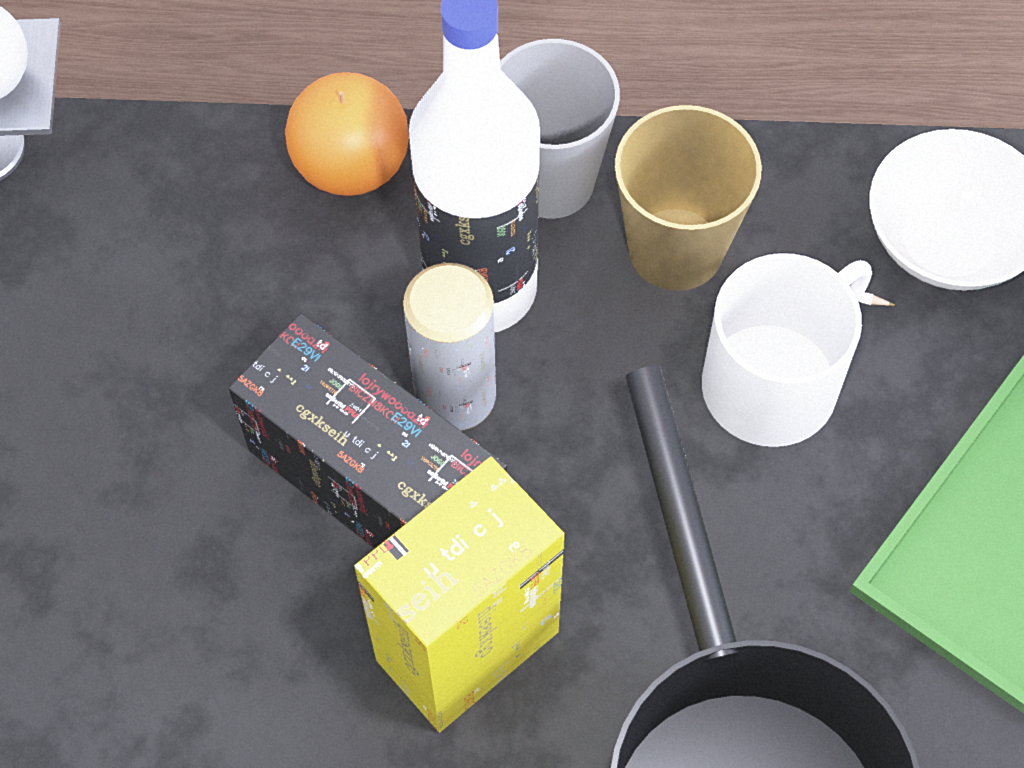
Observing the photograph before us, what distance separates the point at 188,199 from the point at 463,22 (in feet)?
1.210

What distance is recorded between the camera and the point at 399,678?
1.103 meters

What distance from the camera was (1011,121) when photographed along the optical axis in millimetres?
2299

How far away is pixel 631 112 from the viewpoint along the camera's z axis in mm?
2307

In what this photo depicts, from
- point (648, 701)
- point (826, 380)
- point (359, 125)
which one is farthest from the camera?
point (359, 125)

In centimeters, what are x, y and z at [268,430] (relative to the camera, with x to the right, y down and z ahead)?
(-14.7, 2.8, 112.1)

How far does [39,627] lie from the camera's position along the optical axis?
114.3cm

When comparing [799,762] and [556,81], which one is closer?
[799,762]

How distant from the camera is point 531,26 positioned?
7.758 feet

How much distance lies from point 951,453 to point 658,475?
0.736 ft

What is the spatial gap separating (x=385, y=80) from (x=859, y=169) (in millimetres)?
1142

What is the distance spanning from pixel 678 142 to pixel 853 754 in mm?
404

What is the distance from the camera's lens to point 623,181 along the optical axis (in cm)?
118.7

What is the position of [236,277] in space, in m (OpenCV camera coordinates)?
(-0.186, -0.072, 1.250)

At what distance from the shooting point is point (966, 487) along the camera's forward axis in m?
1.178

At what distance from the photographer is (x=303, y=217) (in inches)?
50.01
